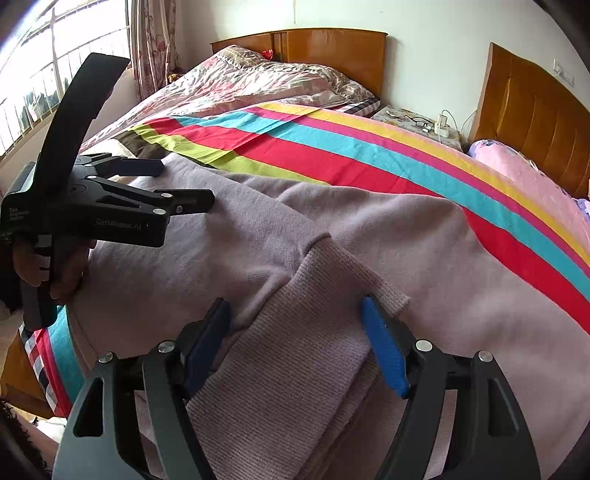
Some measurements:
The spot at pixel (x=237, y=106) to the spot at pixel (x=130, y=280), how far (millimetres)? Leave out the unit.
929

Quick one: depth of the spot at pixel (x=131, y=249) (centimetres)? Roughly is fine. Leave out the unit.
14

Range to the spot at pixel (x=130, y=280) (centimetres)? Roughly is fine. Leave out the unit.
13

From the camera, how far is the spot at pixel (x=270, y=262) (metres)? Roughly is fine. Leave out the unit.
0.13

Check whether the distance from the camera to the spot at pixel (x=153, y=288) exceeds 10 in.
no

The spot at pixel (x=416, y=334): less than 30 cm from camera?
yes

